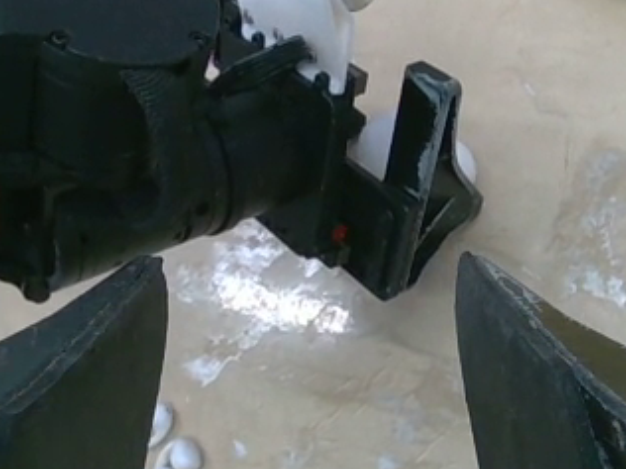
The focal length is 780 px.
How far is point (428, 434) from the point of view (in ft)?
1.191

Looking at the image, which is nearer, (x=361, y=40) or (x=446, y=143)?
(x=446, y=143)

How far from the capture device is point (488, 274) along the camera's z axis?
0.418 feet

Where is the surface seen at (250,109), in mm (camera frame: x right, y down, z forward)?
(-23, -46, 283)

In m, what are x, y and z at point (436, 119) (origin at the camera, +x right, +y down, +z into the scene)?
(0.045, -0.042, 0.279)

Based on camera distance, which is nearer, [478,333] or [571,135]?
[478,333]

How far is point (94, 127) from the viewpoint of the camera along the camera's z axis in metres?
0.207

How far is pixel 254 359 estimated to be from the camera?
0.411m

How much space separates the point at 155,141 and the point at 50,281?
5.8cm

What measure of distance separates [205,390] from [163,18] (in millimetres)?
251

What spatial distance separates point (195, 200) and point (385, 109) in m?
0.197

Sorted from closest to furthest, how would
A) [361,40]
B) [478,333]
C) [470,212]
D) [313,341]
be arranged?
[478,333] → [470,212] → [313,341] → [361,40]

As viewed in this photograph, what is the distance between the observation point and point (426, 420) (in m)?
0.366

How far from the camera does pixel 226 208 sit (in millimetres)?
279

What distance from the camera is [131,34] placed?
20.0cm

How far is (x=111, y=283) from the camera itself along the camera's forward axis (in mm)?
124

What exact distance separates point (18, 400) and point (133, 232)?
173 millimetres

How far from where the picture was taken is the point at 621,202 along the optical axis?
1.193ft

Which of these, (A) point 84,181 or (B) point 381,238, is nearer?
(A) point 84,181

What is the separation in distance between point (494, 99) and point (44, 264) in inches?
10.19

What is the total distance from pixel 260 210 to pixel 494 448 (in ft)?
0.622

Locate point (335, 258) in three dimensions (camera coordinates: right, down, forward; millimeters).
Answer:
(9, 9, 326)

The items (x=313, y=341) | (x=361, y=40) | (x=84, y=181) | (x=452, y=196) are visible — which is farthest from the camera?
(x=361, y=40)
